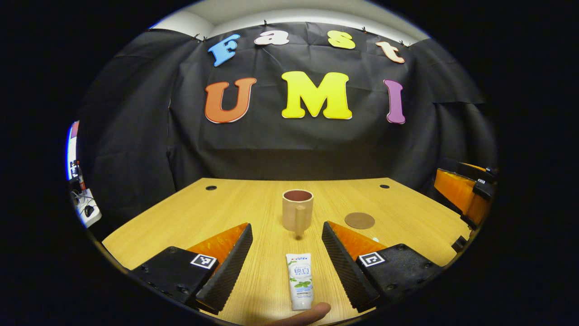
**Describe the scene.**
A fisheye view shows a light wooden table with a mug, a white tube and a round brown coaster on it, between two orange and black gripper jaws. Behind the table hangs a black cloth with colorful letters spelling "Fast UMI". Part of another orange and black device is visible at the right, and a fingertip shows at the bottom.

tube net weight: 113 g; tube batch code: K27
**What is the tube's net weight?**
113 g

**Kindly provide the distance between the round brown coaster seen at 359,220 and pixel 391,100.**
0.689 meters

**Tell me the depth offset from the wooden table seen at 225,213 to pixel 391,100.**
0.154 meters

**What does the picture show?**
An orange and black gripper reaches over a wooden table holding a mug and a white tube, in front of a black backdrop with colorful letters.

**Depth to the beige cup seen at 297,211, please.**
0.281 meters

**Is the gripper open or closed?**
The gripper is open.

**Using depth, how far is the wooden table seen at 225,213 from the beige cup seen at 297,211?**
0.233 meters

